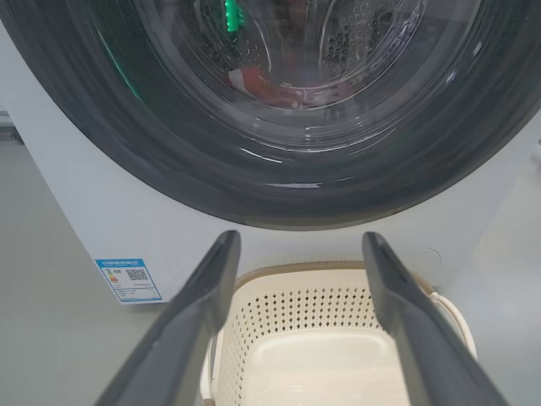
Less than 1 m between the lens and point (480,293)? Yep.
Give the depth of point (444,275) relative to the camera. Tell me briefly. The estimated depth of point (444,275) from the camera is 0.478 m.
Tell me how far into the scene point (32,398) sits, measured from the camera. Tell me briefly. Point (32,398) lies at roughly 0.420 m from the camera.
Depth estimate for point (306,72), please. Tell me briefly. The camera is separated from point (306,72) by 0.352 m.
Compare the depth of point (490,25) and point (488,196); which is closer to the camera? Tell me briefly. Of the two, point (490,25) and point (488,196), the one nearest the camera is point (490,25).
